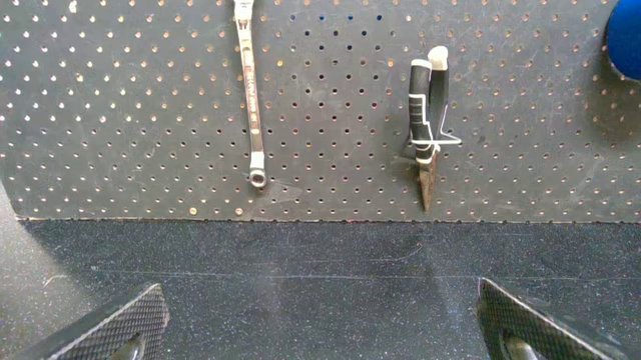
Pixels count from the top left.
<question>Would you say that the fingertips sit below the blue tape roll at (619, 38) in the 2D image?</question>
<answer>yes</answer>
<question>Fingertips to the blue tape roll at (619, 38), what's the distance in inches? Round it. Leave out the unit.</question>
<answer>14</answer>
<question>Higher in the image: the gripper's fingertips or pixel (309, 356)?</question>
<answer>the gripper's fingertips</answer>
